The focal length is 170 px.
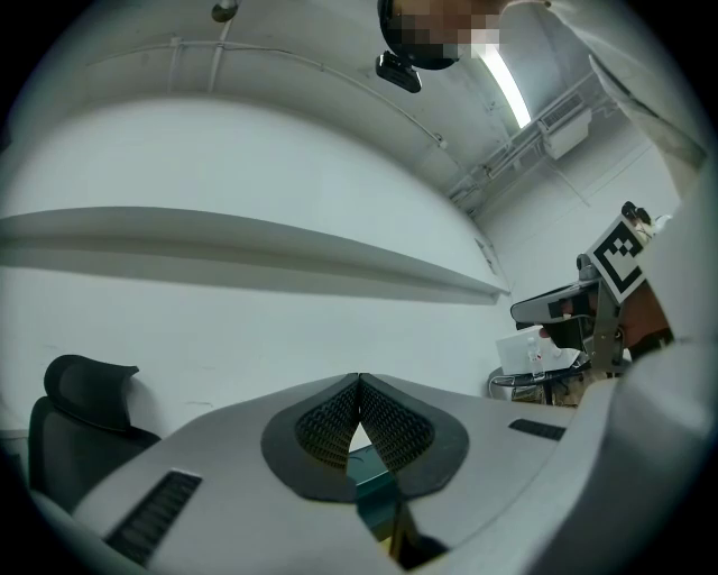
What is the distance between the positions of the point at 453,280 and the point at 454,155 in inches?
79.78

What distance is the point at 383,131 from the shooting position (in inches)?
60.67

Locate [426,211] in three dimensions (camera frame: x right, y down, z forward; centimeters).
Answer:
(55.9, -66.2, 133.0)

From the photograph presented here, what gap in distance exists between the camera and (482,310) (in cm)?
151.3

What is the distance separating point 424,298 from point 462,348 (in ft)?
1.51

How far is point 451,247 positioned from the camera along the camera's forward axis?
1.25 m

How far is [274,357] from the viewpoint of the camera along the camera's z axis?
464 millimetres

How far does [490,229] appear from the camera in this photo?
2682mm

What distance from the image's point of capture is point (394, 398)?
7.6 centimetres

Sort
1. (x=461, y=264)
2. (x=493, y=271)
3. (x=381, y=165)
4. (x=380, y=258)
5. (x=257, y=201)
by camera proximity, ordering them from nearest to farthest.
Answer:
(x=257, y=201), (x=380, y=258), (x=461, y=264), (x=381, y=165), (x=493, y=271)

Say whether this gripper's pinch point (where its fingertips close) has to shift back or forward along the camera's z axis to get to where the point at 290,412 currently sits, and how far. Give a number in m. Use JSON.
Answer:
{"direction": "back", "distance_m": 0.047}

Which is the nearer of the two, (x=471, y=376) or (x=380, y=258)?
(x=380, y=258)

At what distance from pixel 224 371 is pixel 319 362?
0.29m

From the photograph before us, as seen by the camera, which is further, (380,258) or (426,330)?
(426,330)

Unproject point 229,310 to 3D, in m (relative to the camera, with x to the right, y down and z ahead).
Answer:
(-0.411, 0.068, 0.446)

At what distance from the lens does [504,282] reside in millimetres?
2159

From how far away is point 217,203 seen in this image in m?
0.38

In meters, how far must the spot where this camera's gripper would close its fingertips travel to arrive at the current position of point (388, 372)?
0.62

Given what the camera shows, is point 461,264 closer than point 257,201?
No

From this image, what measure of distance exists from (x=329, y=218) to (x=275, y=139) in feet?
2.10

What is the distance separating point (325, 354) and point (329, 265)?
369 mm

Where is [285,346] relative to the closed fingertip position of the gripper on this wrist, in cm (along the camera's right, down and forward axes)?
(-25.1, 13.1, 38.6)

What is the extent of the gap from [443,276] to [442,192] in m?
2.04

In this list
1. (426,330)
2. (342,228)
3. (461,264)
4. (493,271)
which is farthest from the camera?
(493,271)

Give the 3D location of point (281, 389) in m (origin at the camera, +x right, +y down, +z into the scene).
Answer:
(-0.240, 0.300, 0.433)

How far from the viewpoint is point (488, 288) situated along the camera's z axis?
163.3cm

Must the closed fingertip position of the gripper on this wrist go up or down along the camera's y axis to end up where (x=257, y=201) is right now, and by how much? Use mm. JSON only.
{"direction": "up", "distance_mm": 339}
